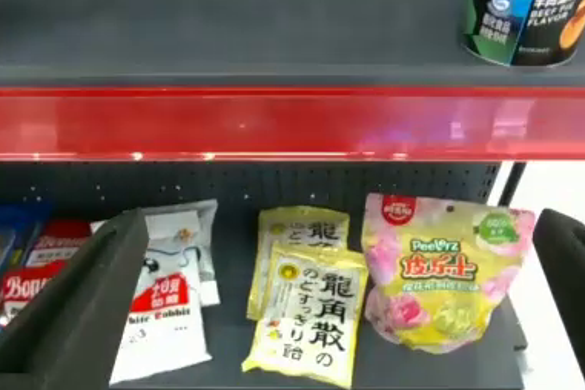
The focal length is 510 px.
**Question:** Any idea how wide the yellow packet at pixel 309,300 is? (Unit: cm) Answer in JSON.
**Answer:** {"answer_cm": 11.7}

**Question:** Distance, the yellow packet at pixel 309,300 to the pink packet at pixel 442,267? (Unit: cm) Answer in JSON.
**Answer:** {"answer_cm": 17.6}

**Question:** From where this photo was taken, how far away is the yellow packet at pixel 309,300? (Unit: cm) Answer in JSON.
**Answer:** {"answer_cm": 63.8}

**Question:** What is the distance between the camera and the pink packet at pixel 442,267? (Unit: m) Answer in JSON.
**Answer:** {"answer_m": 0.546}

